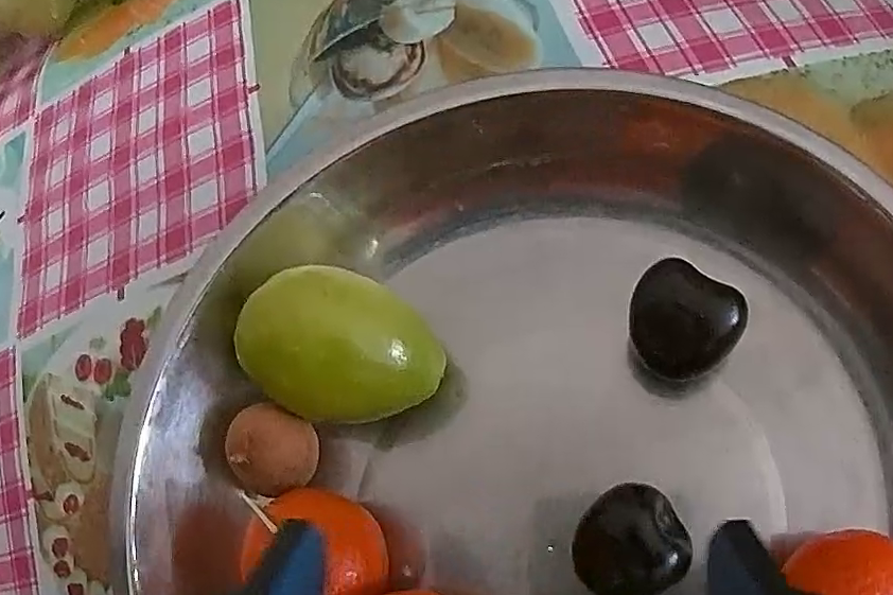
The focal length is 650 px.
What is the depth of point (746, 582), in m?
0.09
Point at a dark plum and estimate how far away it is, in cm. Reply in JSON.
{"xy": [629, 539], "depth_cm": 14.2}
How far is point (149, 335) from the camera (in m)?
0.20
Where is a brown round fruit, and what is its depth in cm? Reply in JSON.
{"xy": [269, 443], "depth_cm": 16.0}
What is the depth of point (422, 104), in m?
0.17
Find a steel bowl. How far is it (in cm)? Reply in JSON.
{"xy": [511, 204], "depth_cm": 18.6}
